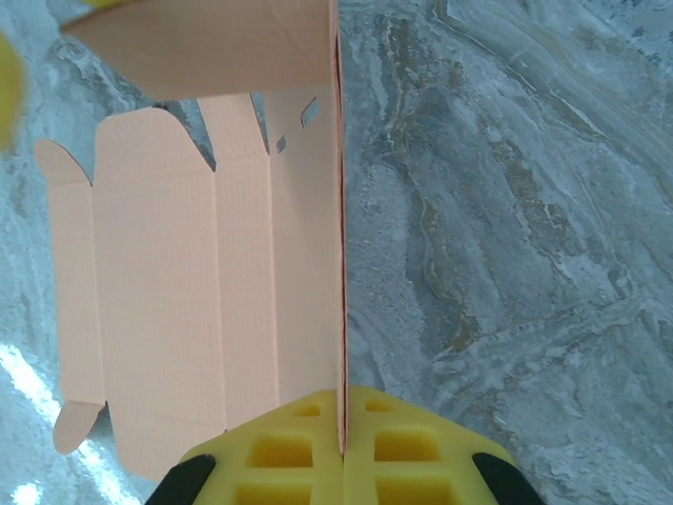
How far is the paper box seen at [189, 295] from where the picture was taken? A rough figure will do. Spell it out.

Two hundred twenty-eight millimetres

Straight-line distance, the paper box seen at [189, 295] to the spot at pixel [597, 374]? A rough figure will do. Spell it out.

Three hundred twelve millimetres

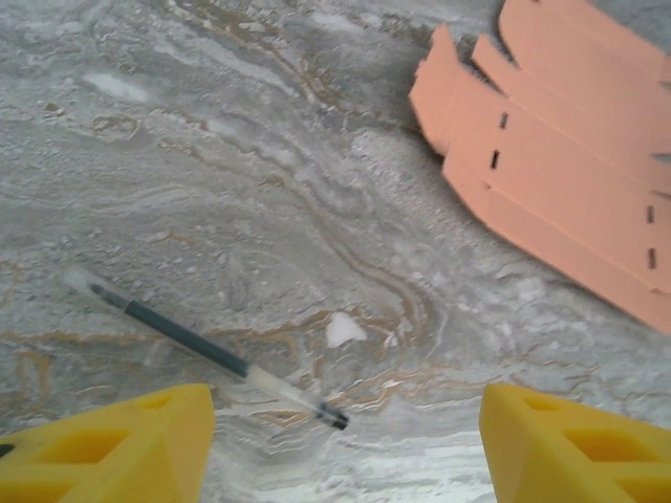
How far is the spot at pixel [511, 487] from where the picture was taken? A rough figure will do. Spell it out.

Seventy-eight millimetres

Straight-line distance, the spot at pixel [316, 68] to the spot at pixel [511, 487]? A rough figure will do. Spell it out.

Two hundred sixty-one millimetres

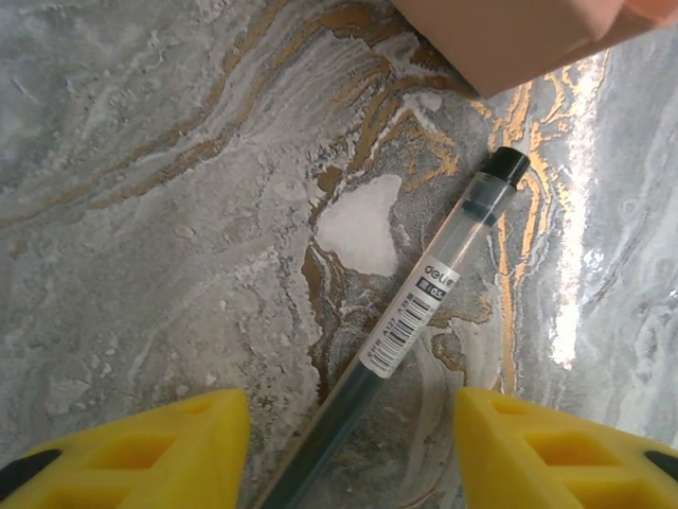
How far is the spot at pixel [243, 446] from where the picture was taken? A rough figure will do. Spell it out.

Ninety-one millimetres

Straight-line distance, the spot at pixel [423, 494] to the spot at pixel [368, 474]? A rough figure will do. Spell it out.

Fifteen millimetres

